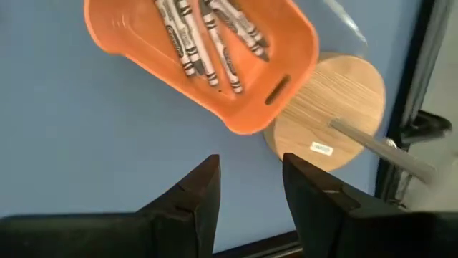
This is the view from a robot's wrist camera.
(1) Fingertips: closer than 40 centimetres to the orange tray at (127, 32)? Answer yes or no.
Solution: Yes
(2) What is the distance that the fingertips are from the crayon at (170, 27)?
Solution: About 0.148 metres
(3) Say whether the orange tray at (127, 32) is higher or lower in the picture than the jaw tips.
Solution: Higher
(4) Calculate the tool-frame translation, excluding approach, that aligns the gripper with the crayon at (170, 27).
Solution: 0.060 metres left and 0.067 metres up
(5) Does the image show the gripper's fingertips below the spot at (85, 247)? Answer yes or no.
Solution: No
